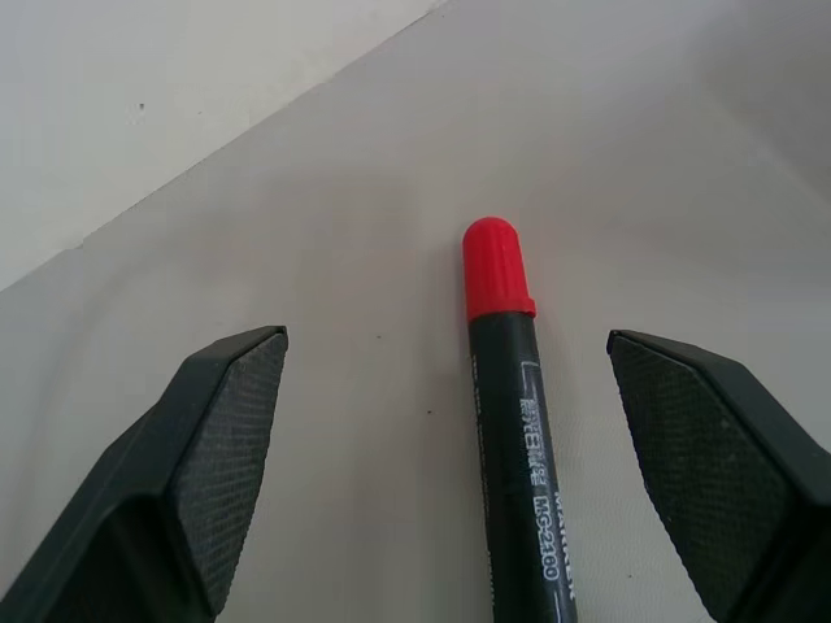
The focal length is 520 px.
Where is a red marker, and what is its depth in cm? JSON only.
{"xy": [533, 578], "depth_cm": 11.0}
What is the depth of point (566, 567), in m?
0.114
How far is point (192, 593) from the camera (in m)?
0.063
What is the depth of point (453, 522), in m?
0.131
